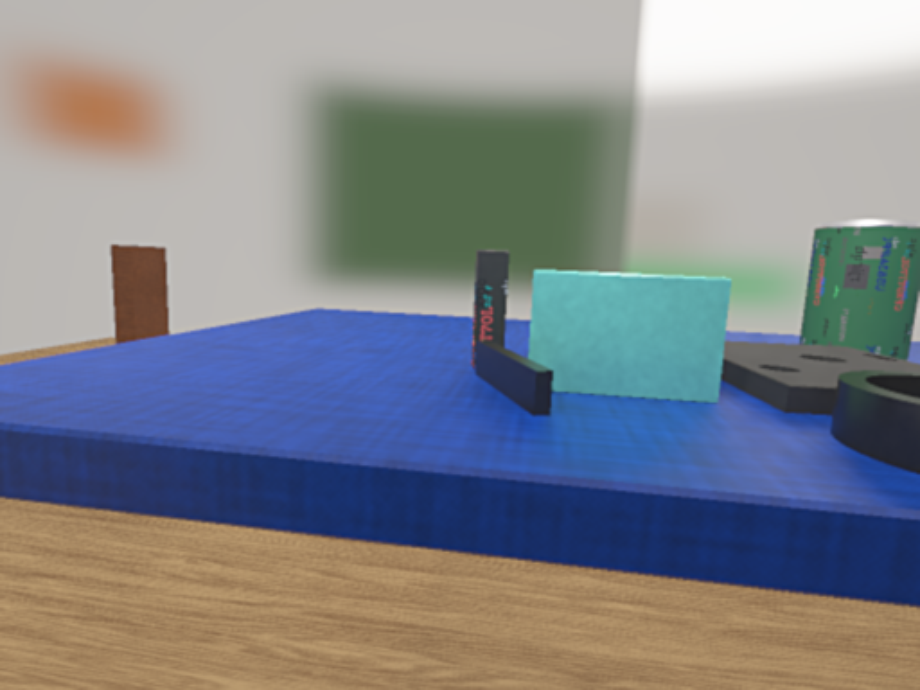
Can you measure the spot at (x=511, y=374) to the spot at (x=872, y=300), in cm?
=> roughly 32.6 cm
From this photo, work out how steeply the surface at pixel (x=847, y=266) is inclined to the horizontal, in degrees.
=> roughly 90°
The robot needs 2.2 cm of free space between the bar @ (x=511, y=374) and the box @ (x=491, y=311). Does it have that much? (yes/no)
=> no
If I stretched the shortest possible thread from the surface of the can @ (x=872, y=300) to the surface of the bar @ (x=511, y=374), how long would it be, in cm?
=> roughly 29.6 cm
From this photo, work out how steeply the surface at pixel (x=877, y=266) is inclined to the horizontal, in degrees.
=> roughly 90°
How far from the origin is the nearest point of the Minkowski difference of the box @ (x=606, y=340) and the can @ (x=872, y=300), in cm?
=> roughly 21.5 cm
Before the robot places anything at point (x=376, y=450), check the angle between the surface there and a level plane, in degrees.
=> roughly 1°
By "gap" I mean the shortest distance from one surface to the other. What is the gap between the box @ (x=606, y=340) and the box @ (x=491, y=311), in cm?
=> roughly 4.1 cm
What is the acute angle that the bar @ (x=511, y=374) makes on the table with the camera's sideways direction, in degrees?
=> roughly 75°
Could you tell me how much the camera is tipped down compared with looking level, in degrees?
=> roughly 9°
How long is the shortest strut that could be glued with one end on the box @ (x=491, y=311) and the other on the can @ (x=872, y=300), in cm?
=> roughly 27.8 cm
